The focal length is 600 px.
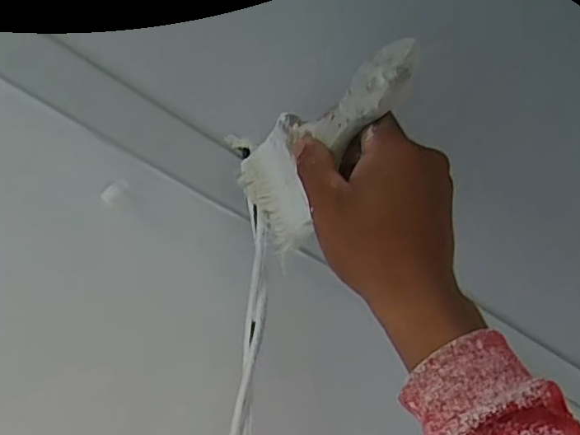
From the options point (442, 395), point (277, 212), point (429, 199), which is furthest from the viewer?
point (277, 212)

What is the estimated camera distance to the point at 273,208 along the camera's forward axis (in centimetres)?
43.5

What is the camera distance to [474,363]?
0.277m

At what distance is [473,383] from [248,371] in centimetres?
14.8

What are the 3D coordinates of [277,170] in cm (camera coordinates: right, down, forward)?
(-0.9, -3.3, 41.6)

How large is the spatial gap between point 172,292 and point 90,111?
148 mm

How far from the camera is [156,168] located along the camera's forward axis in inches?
17.63

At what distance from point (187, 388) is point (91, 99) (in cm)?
22.2

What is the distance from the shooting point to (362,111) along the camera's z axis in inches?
12.40

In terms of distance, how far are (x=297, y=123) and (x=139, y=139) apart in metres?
0.134

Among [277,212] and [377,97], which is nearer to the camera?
[377,97]

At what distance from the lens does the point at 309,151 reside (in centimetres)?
35.0

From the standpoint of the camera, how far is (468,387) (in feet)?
0.894

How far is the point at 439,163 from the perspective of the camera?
327 millimetres

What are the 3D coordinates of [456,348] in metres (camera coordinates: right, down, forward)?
(0.078, 0.061, 0.281)

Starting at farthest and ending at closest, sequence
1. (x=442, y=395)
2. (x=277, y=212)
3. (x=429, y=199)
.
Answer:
(x=277, y=212) > (x=429, y=199) > (x=442, y=395)

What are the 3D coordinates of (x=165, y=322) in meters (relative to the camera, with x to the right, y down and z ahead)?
(-0.090, 0.076, 0.428)

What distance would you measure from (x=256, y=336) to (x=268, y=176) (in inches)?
4.50

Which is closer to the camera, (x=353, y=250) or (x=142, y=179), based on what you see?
(x=353, y=250)

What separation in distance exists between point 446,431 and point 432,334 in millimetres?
48

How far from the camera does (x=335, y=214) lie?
32.7 cm

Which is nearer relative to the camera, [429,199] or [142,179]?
[429,199]

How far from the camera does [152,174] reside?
44.6cm
